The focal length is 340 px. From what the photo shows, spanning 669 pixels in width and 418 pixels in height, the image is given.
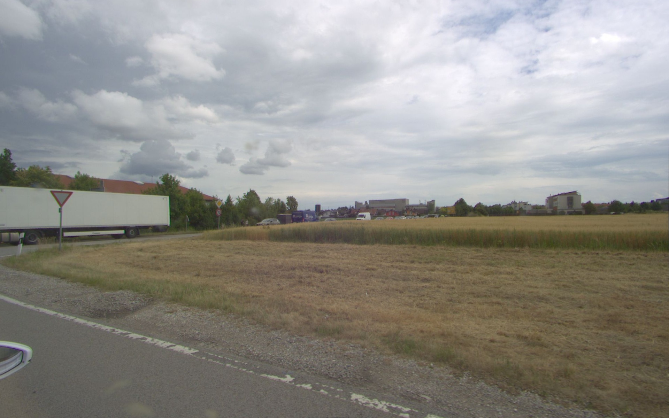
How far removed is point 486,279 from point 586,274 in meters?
3.01

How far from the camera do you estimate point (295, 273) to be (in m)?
9.54

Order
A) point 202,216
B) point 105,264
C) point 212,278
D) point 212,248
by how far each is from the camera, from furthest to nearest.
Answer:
point 202,216 → point 212,248 → point 105,264 → point 212,278

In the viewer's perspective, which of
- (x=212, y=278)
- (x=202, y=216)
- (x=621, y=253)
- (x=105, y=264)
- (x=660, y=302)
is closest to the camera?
(x=660, y=302)

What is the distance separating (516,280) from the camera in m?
8.79

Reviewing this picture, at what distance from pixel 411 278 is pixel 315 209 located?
211 feet

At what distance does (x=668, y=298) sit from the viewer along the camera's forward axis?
676cm

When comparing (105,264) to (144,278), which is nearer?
(144,278)

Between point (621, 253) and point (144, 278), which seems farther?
point (621, 253)

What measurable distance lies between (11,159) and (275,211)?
41.1 m

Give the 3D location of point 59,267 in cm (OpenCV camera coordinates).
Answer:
(-833, 152, 1034)

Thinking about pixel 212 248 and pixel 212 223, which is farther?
pixel 212 223

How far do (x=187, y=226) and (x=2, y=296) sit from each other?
46071mm

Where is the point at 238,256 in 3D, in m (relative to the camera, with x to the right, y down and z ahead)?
(-4.10, 1.70, 14.61)

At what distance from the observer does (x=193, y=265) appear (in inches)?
468

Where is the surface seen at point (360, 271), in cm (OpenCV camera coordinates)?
(76, 162, 1029)

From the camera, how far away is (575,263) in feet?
38.3

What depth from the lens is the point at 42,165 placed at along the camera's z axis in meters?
37.2

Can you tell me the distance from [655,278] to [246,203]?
62676 millimetres

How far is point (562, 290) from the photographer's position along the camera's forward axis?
7740 millimetres

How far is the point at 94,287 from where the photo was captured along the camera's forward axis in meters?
7.78

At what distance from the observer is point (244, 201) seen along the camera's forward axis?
6460 centimetres

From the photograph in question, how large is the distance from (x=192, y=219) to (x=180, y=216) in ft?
6.30
